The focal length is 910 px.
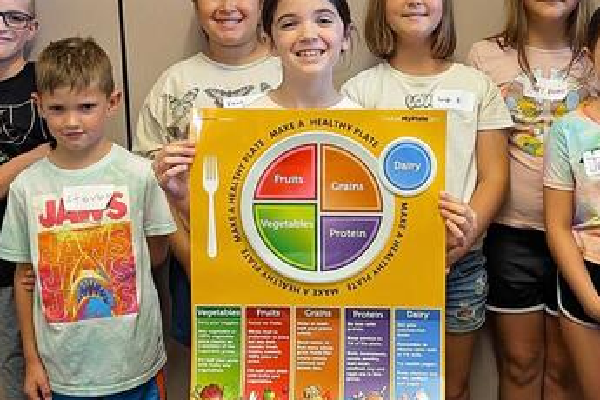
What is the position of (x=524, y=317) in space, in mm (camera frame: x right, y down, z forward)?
(597, 313, 2390)

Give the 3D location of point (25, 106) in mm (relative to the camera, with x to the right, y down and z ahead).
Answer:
(-707, -240, 2437)

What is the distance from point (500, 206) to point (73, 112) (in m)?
1.04

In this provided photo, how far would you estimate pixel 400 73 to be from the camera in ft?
7.59

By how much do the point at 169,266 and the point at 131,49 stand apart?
61 centimetres

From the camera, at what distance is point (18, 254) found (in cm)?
222

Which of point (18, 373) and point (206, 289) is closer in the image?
point (206, 289)

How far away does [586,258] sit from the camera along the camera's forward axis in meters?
2.10

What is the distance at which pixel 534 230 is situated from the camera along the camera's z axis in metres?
2.33

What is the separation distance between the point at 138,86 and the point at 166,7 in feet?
0.75

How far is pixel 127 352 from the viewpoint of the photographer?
220 cm

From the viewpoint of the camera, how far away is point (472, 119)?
2224mm

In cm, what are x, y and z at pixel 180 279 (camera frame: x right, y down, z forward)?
(-32, 21, 248)

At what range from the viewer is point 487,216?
220cm

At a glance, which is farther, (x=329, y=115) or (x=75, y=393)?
(x=75, y=393)

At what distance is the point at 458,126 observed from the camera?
222cm

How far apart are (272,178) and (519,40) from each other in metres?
0.88

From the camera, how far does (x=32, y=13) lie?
8.17 feet

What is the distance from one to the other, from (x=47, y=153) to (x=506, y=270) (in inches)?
47.8

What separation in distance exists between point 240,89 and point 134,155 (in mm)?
340

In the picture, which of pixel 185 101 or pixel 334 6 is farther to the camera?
pixel 185 101
